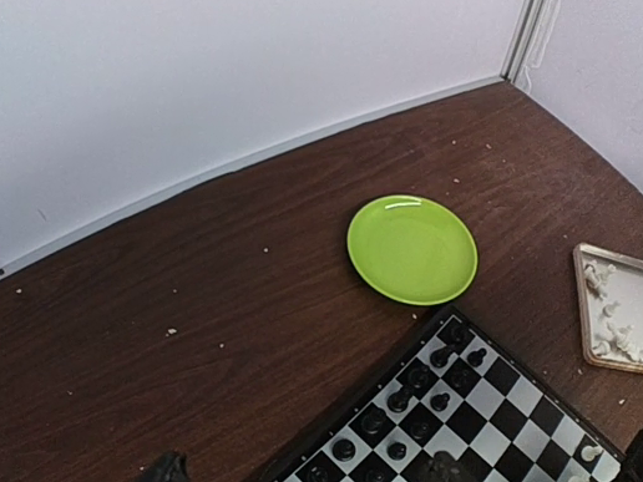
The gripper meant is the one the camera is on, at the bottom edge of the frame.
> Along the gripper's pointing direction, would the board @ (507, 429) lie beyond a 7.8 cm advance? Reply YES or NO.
YES.
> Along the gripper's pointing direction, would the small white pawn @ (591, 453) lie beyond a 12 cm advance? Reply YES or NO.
YES.
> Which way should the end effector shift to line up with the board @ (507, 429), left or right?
right
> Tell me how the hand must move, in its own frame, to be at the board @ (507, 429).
Right: 19.0 cm / down: 19.9 cm / forward: 18.2 cm.
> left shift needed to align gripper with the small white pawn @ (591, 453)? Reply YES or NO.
NO.
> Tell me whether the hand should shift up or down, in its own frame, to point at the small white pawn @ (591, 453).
Down.
